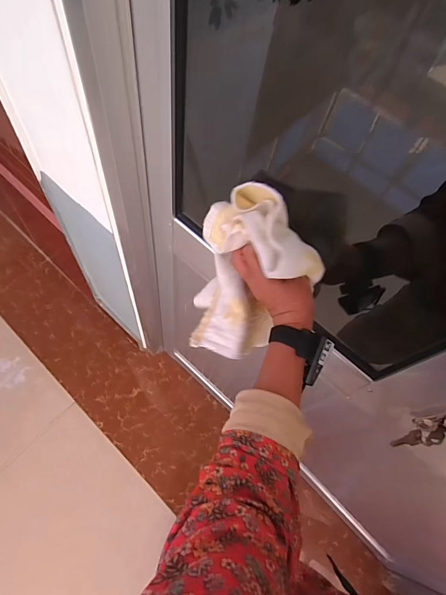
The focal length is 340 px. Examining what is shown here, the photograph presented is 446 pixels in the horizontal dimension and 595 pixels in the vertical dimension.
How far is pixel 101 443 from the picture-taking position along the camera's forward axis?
1155mm

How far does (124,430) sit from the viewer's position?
1.178 metres

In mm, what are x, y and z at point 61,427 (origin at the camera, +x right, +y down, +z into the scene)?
(-547, 441, 1163)

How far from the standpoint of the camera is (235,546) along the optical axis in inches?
9.93

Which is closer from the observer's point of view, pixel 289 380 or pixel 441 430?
pixel 289 380

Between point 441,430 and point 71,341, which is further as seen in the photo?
point 71,341

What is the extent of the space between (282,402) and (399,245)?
1.040 ft

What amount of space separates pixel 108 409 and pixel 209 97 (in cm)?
118.0

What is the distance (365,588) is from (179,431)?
0.780 metres

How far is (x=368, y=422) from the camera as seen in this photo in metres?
1.163

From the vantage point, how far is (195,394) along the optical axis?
1.241 meters

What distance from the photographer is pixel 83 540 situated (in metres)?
1.047

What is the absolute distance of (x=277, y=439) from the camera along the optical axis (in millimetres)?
350

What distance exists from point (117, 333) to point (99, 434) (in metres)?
0.361

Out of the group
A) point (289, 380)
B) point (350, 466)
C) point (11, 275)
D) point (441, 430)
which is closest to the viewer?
point (289, 380)

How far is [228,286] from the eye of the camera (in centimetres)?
49.4

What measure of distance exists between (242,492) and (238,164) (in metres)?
1.265

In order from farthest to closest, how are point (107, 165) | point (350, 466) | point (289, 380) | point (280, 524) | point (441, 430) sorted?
point (350, 466) > point (107, 165) > point (441, 430) > point (289, 380) > point (280, 524)

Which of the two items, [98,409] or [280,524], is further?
[98,409]

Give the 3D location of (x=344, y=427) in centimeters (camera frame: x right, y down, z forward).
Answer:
(43.7, 46.7, 123.0)

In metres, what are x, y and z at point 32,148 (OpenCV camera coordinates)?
(-0.378, -0.296, 0.680)

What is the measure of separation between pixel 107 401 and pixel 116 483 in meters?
0.264

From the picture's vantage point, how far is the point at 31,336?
1.277m
